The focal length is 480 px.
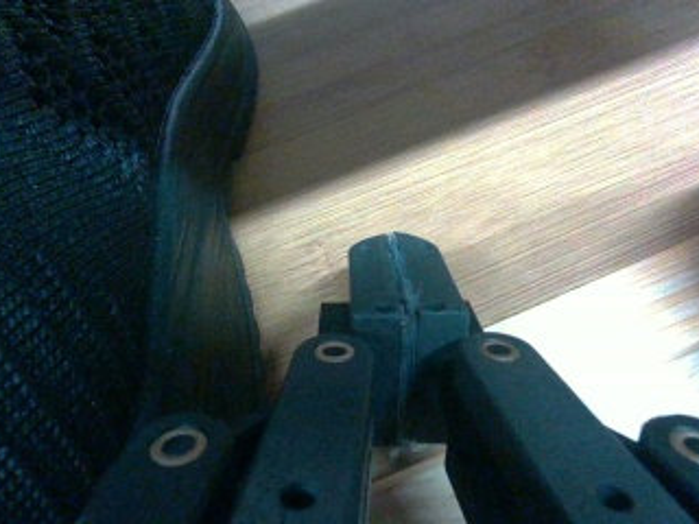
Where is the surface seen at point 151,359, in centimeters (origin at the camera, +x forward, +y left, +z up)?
(7.2, 3.0, -1.5)

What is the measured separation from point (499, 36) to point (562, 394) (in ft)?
0.466

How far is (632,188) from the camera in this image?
123 millimetres

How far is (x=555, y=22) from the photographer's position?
6.40 inches

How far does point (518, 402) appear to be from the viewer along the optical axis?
0.060 metres

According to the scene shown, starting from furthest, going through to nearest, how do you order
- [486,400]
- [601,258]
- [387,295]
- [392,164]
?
[392,164], [601,258], [387,295], [486,400]

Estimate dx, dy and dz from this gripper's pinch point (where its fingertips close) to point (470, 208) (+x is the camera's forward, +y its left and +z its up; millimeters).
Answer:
(14, -24, 22)

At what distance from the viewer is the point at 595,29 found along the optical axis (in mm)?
158

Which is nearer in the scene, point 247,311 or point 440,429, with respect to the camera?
point 440,429

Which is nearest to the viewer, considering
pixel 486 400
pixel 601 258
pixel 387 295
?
pixel 486 400

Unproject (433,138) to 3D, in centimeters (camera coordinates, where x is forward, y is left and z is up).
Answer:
(14.3, -2.5, 3.7)

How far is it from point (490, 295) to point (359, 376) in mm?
57

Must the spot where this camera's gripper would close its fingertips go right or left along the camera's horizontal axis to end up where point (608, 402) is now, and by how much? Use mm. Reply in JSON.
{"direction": "right", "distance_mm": 45}

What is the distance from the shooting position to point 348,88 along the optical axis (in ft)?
0.529

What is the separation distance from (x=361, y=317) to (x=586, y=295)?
62 millimetres

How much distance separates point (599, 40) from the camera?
6.08 inches

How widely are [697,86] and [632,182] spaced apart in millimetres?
43

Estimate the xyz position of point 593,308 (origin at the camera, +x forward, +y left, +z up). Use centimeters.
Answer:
(10.7, -5.5, -1.1)

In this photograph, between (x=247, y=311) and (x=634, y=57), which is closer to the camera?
(x=247, y=311)

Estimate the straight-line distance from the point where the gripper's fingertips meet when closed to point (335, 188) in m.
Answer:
0.040

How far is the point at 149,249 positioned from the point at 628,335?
0.326 ft

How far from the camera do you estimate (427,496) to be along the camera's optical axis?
0.311 feet

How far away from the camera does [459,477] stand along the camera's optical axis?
0.071 metres

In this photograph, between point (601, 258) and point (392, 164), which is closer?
point (601, 258)

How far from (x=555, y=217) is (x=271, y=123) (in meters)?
0.093

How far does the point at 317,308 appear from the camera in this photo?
119mm

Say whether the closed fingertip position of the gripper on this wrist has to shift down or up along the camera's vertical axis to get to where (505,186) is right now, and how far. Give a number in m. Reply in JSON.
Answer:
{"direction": "up", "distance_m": 0.028}
